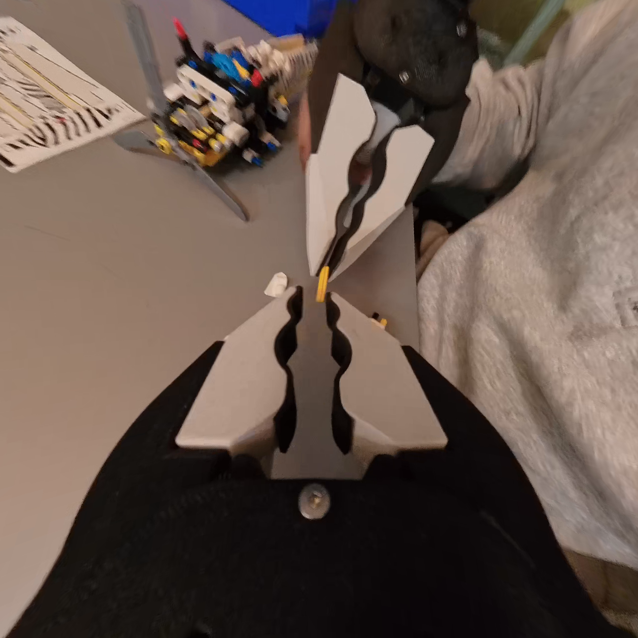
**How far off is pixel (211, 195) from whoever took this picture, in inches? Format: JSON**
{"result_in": 9}

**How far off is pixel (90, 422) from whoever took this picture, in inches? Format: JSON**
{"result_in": 5}

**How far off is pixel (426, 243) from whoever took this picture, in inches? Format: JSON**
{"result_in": 14}

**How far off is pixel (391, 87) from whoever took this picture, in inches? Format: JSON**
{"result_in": 6}

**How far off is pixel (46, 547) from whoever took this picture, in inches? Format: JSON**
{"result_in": 5}

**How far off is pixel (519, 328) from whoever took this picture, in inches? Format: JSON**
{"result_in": 7}

